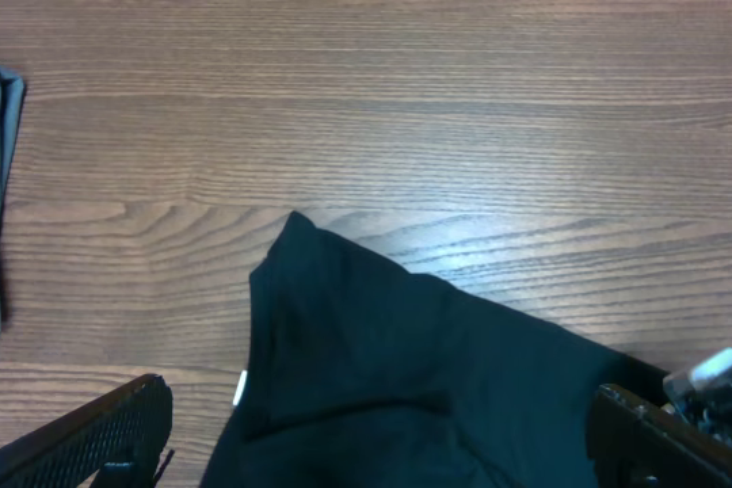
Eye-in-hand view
Question: In this picture, the dark fabric at column 418, row 388 is left of the gripper or right?
A: left
B: right
Answer: B: right

